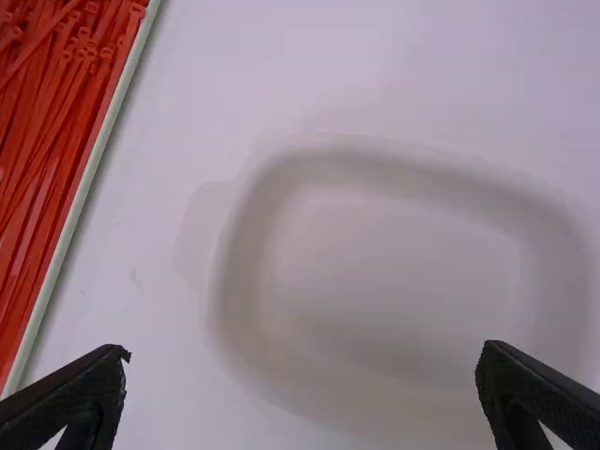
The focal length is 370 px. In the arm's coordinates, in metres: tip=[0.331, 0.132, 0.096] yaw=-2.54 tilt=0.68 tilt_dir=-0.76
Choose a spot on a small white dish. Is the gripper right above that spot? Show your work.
Small white dish: pixel (395, 273)
Spot straight below the gripper: (340, 331)
Gap right in the image ≈ 0.033 m
Gap up in the image ≈ 0.033 m
Image right, in the arm's axes = (cos(yaw), sin(yaw)) = (cos(-2.54), sin(-2.54)) = (-0.824, -0.566)
Image up, in the arm's axes = (-sin(yaw), cos(yaw)) = (0.566, -0.824)
Move = gap right × image right + gap up × image up = 0.033 × (-0.824, -0.566) + 0.033 × (0.566, -0.824) = (-0.009, -0.046) m
New position = tip + move = (0.331, 0.132) + (-0.009, -0.046) = (0.322, 0.086) m
Distance to move = √((-0.009)² + (-0.046)²) = 0.047 m
Lined up (within 0.02 m)? 0.047 ≥ 0.02, so no
